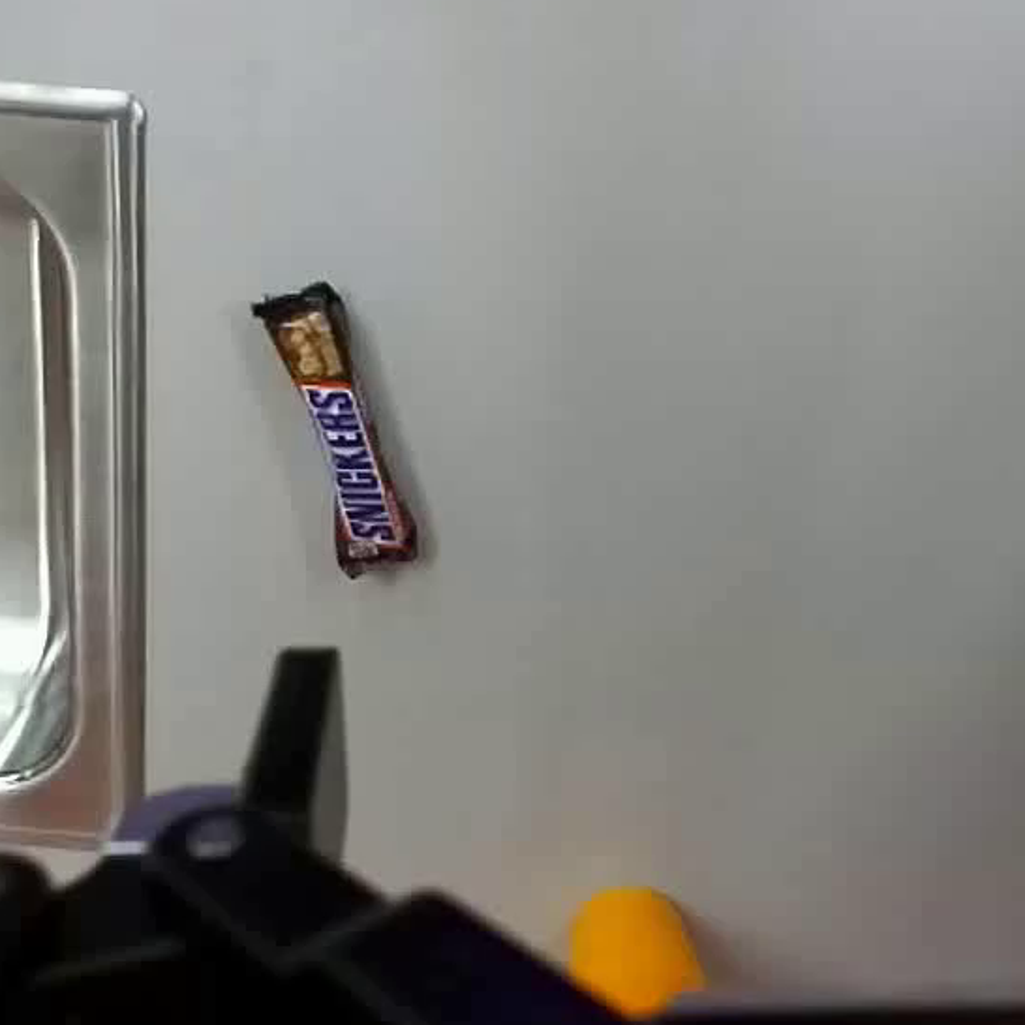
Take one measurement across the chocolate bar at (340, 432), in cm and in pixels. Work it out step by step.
Real size: about 12.5 cm
Opposite edges: (293, 293), (387, 567)
Size in pixels = sqrt((387 - 293)^2 + (567 - 293)^2) = 290 px
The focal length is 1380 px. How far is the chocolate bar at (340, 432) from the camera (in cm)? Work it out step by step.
Depth = focal length * real size / size in pixels = 1380 * 12.5 / 290 = 59.5 cm
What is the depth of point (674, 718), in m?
0.664
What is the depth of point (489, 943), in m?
0.095
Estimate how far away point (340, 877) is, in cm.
11.1
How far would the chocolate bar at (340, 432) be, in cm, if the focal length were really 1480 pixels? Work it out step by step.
Depth = focal length * real size / size in pixels = 1480 * 12.5 / 290 = 63.8 cm
